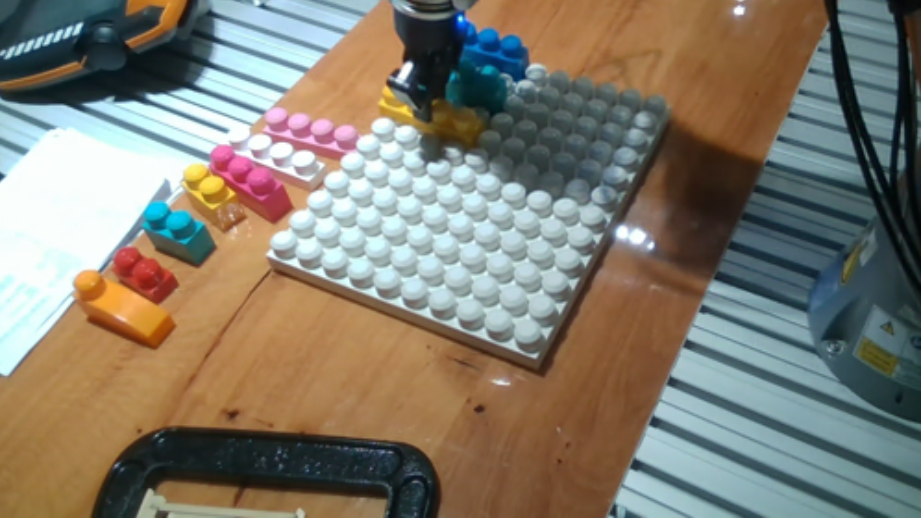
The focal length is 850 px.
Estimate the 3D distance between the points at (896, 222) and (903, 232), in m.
0.010
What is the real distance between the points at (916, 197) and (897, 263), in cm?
5.6
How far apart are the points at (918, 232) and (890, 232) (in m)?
0.024
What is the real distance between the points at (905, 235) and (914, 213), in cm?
1.9
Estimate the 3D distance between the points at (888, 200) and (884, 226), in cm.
2.2
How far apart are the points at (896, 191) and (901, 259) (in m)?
0.057
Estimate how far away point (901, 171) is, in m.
0.703
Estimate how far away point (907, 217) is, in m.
0.684
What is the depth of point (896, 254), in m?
0.689
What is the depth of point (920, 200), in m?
0.681
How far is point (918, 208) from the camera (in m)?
0.680
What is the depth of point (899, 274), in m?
0.691
